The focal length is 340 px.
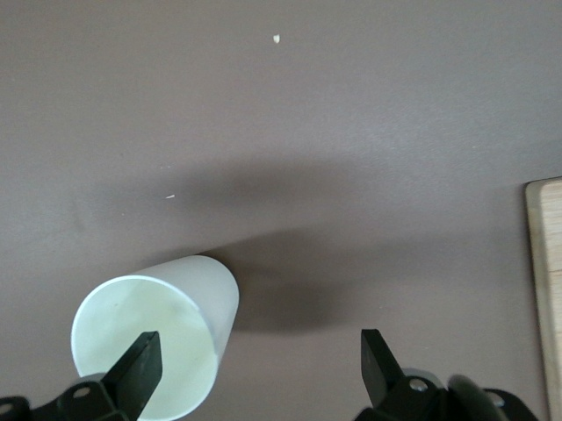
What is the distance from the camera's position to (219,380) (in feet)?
0.826

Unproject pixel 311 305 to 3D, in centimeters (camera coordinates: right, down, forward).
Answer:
(2.0, 6.5, 23.6)

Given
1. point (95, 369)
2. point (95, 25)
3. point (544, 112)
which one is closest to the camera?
point (95, 369)

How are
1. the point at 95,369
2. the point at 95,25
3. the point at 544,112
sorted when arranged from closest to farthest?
the point at 95,369, the point at 544,112, the point at 95,25

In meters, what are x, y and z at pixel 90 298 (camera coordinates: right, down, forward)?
(-0.095, 0.043, 0.167)

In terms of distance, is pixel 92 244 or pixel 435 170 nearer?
pixel 435 170

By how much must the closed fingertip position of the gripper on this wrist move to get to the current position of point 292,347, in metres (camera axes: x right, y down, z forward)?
(0.018, 0.037, 0.078)

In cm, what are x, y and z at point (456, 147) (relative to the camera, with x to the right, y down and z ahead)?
(10.9, -4.1, 21.3)

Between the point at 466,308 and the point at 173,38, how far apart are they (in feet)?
0.875

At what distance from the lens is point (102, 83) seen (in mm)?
237

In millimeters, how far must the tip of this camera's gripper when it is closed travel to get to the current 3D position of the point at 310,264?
79

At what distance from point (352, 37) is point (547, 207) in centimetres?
15.6

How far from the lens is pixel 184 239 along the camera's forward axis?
0.243 m

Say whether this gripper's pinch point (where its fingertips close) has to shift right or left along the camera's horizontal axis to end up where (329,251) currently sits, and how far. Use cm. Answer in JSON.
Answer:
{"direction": "right", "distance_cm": 4.2}

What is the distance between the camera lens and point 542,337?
0.213 meters

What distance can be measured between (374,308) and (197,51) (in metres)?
0.211

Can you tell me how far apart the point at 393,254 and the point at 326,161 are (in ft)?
0.250

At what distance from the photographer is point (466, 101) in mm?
209

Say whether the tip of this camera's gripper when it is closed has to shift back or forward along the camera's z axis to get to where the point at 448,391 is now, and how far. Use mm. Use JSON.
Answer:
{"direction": "back", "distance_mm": 58}

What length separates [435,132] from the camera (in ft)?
0.701

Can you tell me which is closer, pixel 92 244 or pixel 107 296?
pixel 107 296

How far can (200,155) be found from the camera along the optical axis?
23.4 cm

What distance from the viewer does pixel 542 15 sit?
7.83 inches

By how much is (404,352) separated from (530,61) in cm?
20.0

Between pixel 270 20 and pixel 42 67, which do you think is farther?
pixel 42 67

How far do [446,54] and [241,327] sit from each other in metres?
0.226

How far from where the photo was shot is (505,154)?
210mm
